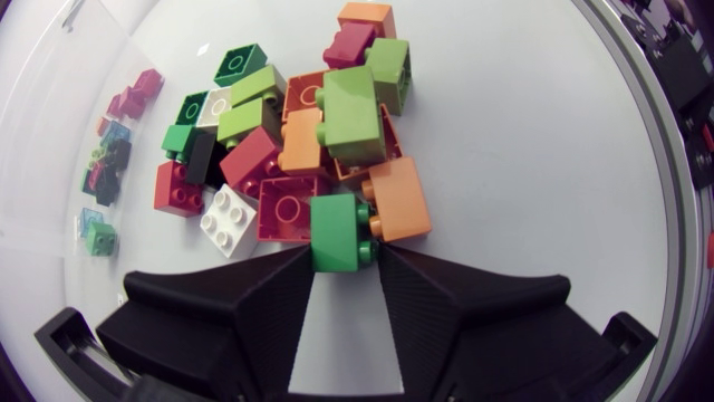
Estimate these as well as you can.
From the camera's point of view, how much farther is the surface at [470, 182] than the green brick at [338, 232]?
2.0 centimeters.
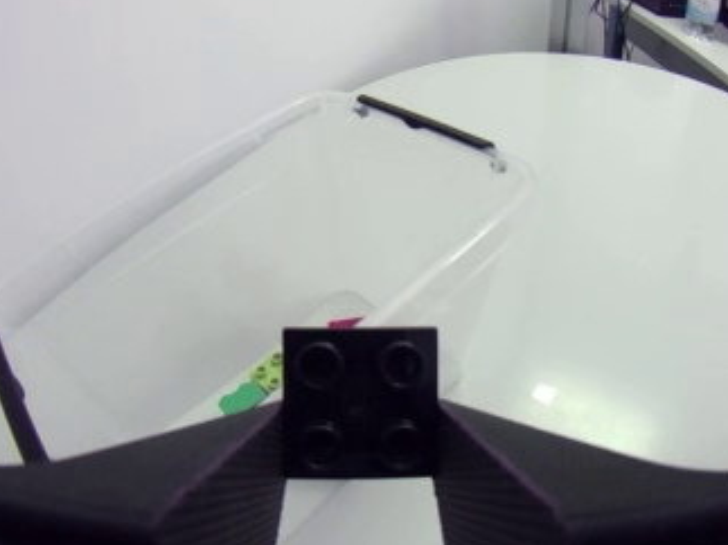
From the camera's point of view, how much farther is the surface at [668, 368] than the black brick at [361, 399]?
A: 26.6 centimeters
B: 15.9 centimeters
A: 26.6 centimeters
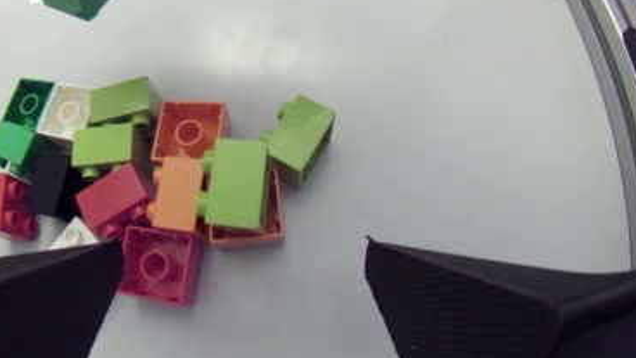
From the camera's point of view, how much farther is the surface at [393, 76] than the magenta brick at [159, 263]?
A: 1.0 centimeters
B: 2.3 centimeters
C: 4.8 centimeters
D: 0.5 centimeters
C: 4.8 centimeters
